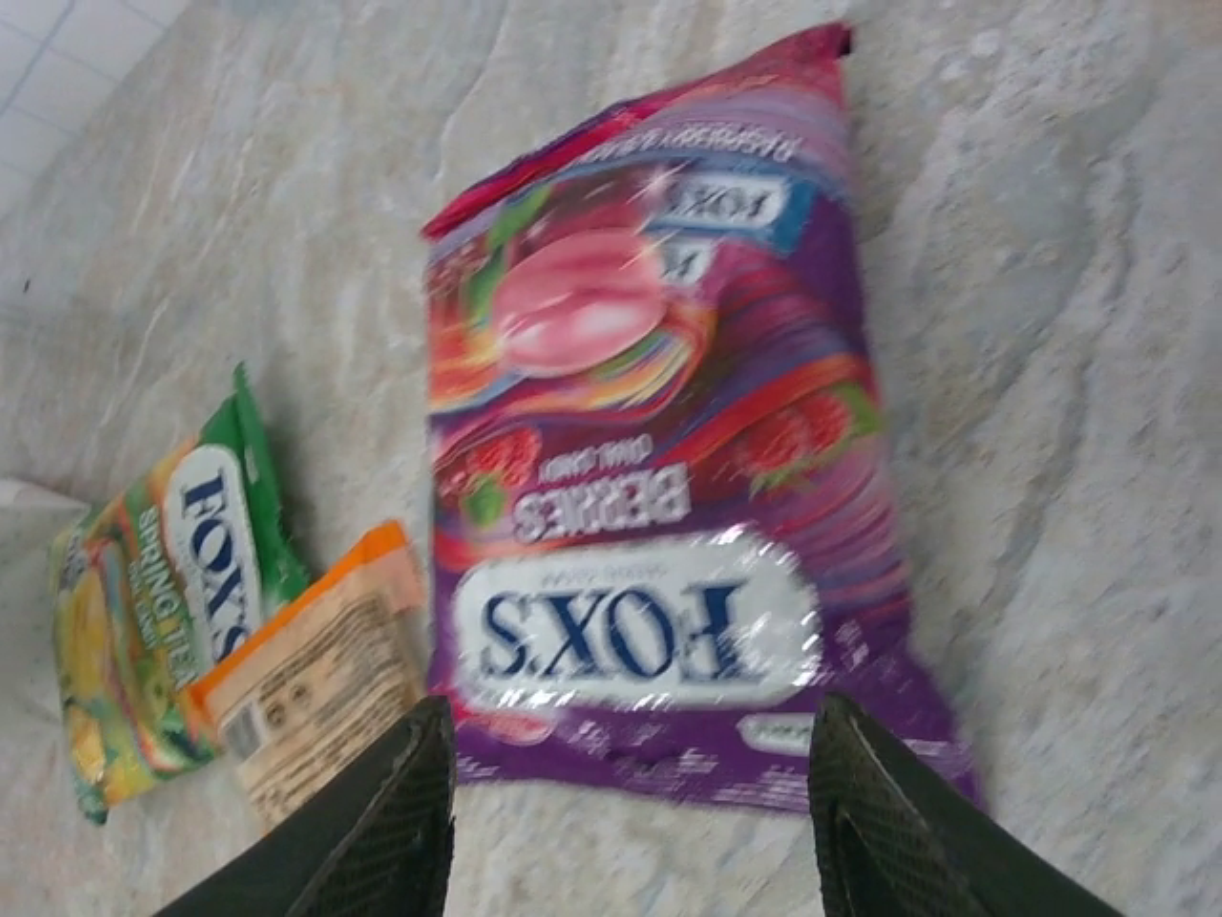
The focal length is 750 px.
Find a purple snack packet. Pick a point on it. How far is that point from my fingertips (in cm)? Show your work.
Where the fingertips would meet: at (634, 732), depth ≈ 9.5 cm
Purple snack packet: at (669, 564), depth ≈ 15.2 cm
Forward = object depth - fingertip depth = 15.2 - 9.5 = 5.7 cm
Right of the fingertips ≈ 0.8 cm
Down from the fingertips ≈ -1.3 cm
Straight-line distance = sqrt(forward^2 + right^2 + down^2) = sqrt(5.7^2 + 0.8^2 + (-1.3)^2) = 5.9 cm
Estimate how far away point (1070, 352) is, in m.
0.138
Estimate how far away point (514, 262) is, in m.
0.182
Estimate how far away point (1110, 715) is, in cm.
12.6
